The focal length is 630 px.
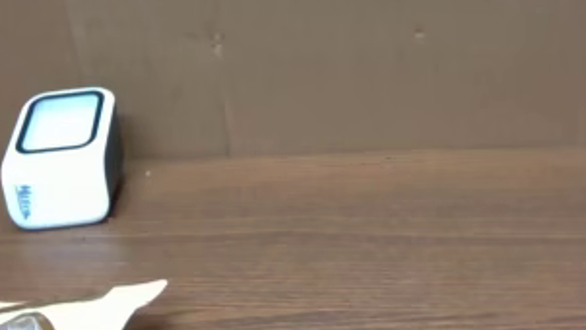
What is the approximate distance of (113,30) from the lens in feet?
2.020

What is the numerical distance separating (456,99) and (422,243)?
0.595ft

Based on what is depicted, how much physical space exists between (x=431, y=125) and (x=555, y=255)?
0.665 feet

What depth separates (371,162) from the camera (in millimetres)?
605

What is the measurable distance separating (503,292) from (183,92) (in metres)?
0.367

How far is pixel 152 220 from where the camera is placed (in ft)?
1.770

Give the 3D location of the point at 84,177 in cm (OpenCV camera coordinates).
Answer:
(-17.5, 1.1, 52.4)

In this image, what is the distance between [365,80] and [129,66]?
236mm

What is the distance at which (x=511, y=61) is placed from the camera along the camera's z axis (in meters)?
0.569

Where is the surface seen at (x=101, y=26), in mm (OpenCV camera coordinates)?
(-188, -136, 617)

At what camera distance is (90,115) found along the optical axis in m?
0.568

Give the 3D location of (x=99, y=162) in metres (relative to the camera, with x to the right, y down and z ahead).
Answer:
(-0.162, -0.002, 0.526)

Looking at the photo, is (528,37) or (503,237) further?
(528,37)

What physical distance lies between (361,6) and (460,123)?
0.144m

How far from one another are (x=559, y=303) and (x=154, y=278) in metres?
0.275

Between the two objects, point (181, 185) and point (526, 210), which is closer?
point (526, 210)

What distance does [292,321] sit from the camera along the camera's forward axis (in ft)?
1.307

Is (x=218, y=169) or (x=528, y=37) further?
(x=218, y=169)

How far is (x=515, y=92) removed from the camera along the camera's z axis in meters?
0.580

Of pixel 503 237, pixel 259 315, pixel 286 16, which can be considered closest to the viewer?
pixel 259 315

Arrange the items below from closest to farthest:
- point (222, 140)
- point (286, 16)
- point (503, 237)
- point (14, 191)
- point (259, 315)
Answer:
point (259, 315), point (503, 237), point (14, 191), point (286, 16), point (222, 140)

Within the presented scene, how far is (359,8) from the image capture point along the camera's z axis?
571 mm

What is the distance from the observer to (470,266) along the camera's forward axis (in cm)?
43.4
